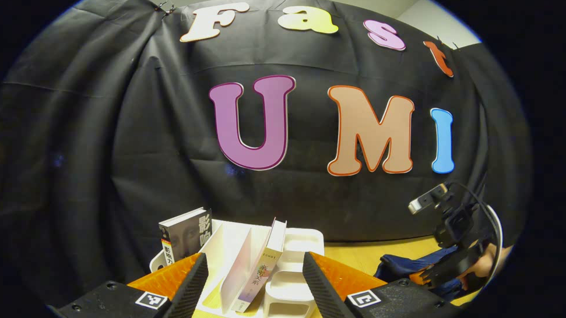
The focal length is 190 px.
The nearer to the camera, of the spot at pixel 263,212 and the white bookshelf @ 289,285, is the white bookshelf @ 289,285.
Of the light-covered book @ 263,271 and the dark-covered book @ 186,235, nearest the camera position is the light-covered book.
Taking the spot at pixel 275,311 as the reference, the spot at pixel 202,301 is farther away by 4.3 centimetres.
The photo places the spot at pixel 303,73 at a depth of 55.6 centimetres.
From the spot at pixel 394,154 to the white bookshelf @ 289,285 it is 55.7 centimetres.
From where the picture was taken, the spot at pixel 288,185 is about 60.0 centimetres away.
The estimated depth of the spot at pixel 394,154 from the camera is 56.9 centimetres.
